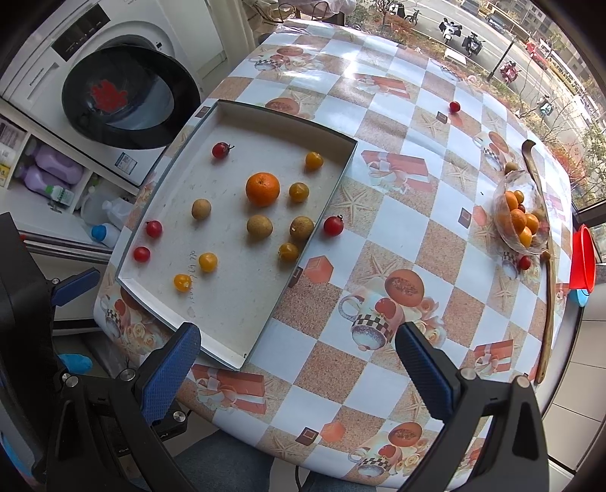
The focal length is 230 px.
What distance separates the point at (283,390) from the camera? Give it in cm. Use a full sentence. Relative to the camera, the point at (283,390) sits at a depth of 24 cm.
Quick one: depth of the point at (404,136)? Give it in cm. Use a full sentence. In this image, the depth of the point at (404,136) is roughly 28 cm.
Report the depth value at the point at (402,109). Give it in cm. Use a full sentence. The range from the camera to the point at (402,109) is 28 cm.
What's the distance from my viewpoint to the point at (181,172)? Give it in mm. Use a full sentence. From the lens, the point at (181,172) is about 284 mm away.
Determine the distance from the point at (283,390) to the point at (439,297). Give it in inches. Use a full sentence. Taking depth into account, the point at (283,390) and the point at (439,297) are 9 in apart.
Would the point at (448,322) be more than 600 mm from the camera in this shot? no
